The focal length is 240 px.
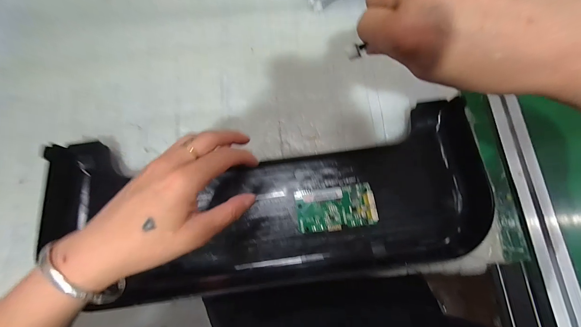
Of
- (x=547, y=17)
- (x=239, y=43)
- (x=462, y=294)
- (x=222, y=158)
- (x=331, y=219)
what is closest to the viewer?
(x=547, y=17)

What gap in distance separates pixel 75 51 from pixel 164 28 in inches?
5.14

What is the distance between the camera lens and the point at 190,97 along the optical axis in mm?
346

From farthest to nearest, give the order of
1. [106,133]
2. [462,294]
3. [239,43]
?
[462,294], [239,43], [106,133]

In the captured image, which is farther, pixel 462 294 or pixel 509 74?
pixel 462 294

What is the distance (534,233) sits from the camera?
30.4 cm

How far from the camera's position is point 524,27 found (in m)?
0.11

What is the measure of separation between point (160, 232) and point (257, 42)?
314mm

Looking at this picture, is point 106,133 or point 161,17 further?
point 161,17

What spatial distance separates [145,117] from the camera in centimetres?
33.7

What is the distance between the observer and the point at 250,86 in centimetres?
35.3

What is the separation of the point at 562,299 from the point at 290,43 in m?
0.48

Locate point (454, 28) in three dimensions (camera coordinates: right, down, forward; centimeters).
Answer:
(8.3, -6.8, 12.3)

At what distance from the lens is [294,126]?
1.103 feet

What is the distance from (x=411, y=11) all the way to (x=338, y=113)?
0.689 feet

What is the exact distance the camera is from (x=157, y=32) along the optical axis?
14.94 inches

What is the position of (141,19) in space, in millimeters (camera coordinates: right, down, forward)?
(-239, -231, 392)

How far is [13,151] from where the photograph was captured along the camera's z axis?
318 mm

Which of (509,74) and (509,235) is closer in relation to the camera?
(509,74)

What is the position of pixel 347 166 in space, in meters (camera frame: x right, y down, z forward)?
(0.074, 0.004, 0.314)

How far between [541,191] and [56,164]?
599 millimetres

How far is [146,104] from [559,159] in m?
0.56

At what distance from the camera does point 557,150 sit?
325mm
